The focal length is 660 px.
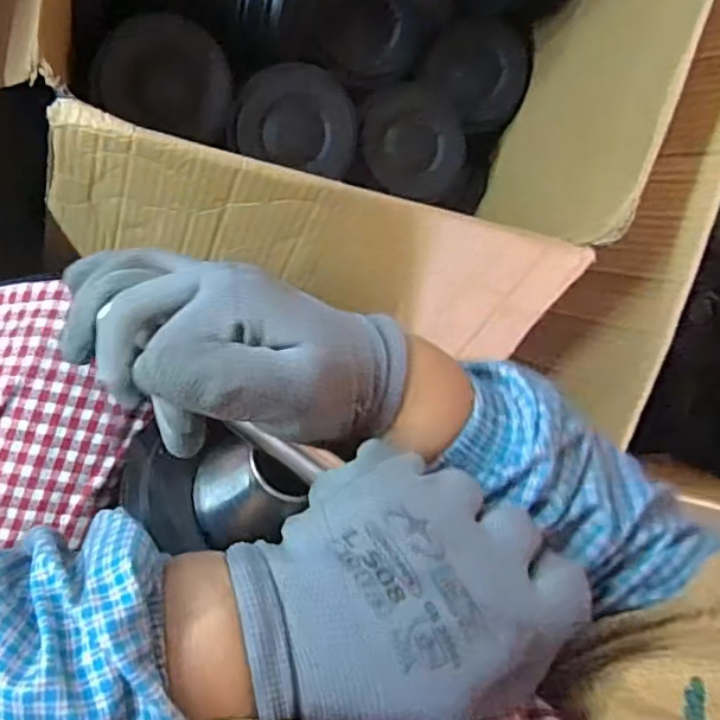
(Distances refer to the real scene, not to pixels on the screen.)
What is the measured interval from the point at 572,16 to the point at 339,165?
0.283 m

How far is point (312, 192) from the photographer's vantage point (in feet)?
1.553

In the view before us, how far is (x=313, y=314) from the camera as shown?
10.37 inches

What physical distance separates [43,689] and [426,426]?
0.176 metres

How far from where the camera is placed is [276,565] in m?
0.245

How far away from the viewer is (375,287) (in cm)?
55.3

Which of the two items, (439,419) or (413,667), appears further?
(439,419)

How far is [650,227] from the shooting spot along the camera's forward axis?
2.126ft

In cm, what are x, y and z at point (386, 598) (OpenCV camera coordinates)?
(0.5, 7.9, 23.3)

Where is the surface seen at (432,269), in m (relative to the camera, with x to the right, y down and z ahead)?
(0.050, -0.073, 0.550)

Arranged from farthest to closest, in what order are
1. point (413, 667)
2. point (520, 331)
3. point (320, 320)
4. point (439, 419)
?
point (520, 331) → point (439, 419) → point (320, 320) → point (413, 667)

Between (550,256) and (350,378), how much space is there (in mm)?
329

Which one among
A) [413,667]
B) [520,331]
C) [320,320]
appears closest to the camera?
[413,667]

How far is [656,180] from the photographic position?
25.50 inches

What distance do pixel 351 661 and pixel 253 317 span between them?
0.123 m

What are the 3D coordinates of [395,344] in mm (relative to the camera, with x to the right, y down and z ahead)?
(11, -7, 293)

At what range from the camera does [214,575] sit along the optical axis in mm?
239

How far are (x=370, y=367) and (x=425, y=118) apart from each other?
1.543 ft

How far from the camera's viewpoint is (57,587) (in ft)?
0.693

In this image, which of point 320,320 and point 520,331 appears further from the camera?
point 520,331

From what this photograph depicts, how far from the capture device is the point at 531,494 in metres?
0.297

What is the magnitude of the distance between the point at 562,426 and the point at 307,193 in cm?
24.8

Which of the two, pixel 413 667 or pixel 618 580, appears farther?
pixel 618 580
